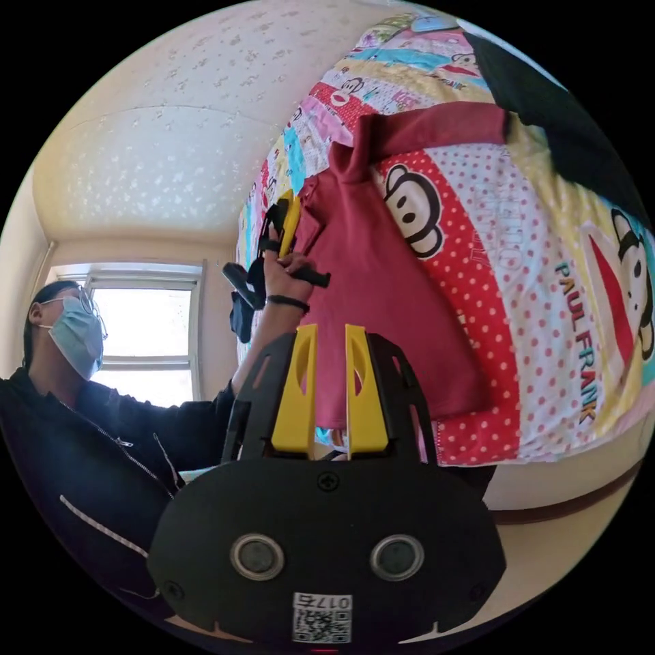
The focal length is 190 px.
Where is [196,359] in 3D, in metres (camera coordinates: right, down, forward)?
(-1.109, 0.212, 1.384)

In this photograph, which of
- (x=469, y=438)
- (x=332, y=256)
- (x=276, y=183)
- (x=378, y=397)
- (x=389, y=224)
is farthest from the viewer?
(x=276, y=183)

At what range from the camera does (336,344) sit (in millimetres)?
366

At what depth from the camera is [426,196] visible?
0.222 m

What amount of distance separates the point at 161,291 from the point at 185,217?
735mm

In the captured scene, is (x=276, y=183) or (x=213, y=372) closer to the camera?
(x=276, y=183)

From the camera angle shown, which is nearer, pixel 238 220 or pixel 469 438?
pixel 469 438

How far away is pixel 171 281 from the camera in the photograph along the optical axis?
1.463 meters

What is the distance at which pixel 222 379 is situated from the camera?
144.2 centimetres

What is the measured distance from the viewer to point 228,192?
3.696ft

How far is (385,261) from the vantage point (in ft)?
0.918

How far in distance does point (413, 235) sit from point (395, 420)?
28.2cm

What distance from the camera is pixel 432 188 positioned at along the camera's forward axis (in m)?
0.210

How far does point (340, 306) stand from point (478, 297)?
0.243 metres

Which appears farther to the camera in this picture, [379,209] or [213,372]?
[213,372]

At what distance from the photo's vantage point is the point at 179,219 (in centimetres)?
118.6

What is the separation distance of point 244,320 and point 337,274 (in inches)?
26.79

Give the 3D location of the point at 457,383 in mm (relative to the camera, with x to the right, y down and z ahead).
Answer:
(143, 54, 176)

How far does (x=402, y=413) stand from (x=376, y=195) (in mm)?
368

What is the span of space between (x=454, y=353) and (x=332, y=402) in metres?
0.236

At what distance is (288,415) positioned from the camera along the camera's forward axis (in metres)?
0.069

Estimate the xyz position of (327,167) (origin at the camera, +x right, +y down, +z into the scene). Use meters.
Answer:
(0.002, -0.473, 0.419)

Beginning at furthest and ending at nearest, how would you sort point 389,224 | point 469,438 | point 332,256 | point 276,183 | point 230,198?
point 230,198 > point 276,183 > point 332,256 > point 389,224 > point 469,438
